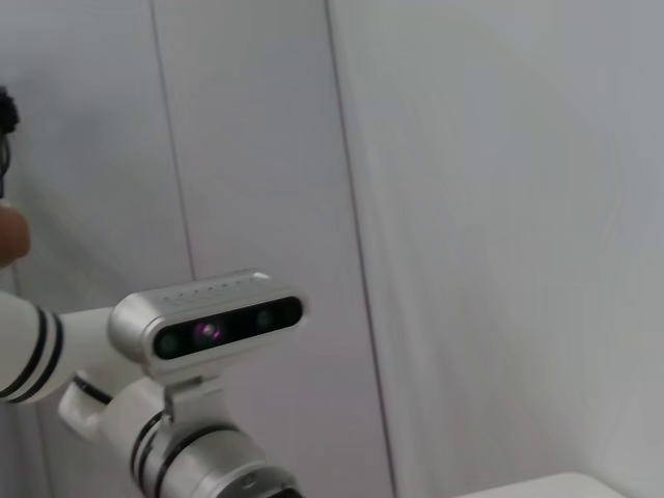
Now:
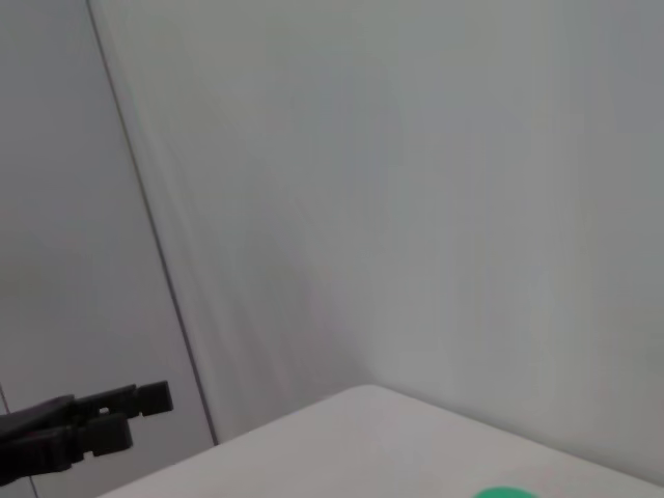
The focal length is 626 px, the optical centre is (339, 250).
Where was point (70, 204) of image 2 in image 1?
[295, 229]
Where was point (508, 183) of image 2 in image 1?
out of view
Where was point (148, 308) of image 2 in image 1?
[349, 335]
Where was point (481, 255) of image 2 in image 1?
out of view
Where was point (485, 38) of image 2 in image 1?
out of view
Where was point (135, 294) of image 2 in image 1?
[339, 320]
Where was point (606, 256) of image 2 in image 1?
out of view
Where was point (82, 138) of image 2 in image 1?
[314, 169]
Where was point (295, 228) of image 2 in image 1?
[516, 290]
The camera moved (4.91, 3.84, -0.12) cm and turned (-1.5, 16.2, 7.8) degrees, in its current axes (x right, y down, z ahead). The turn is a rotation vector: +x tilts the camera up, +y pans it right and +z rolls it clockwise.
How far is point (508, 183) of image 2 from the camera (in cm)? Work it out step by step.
In image 1: out of view, so can't triangulate
Estimated depth ~ 48.3 cm
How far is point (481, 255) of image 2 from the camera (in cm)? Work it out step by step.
In image 1: out of view, so can't triangulate
Estimated depth ~ 52.5 cm
